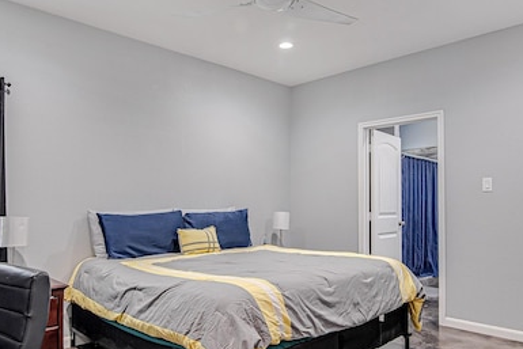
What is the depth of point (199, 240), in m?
3.99
